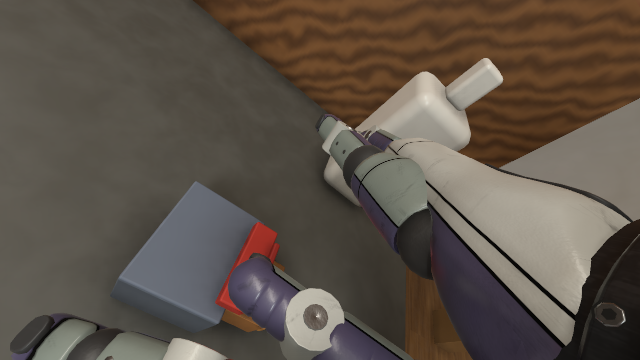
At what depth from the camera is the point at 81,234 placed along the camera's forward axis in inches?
9.50

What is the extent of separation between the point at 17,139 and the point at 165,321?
211 millimetres

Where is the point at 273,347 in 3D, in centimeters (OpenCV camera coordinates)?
(-5.0, 17.9, 29.2)

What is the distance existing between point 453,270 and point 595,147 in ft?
5.839

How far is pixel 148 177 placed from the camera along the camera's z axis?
0.299 m

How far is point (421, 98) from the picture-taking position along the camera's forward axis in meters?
0.336

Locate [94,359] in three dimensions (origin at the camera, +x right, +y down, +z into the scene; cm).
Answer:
(-5.0, 4.0, 6.0)

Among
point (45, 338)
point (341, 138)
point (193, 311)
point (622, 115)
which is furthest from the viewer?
point (622, 115)

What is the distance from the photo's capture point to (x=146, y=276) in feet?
0.655

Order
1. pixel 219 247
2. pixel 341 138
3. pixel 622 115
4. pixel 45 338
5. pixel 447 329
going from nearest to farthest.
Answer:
1. pixel 45 338
2. pixel 341 138
3. pixel 219 247
4. pixel 622 115
5. pixel 447 329

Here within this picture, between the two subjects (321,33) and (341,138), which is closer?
(341,138)

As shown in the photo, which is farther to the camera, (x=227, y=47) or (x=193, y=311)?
(x=227, y=47)

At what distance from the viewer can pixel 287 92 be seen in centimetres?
53.6

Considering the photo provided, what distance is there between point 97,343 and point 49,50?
15.23 inches

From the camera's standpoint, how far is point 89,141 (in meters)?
0.281

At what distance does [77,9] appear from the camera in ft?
1.135

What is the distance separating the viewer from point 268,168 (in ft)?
1.348

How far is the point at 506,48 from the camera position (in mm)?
438

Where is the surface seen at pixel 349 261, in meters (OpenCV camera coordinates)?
(0.045, 0.125, 0.419)

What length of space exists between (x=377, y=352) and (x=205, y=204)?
0.219 m

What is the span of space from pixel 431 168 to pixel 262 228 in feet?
0.659

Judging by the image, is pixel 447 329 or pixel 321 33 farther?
pixel 447 329

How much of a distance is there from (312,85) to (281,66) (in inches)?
2.78
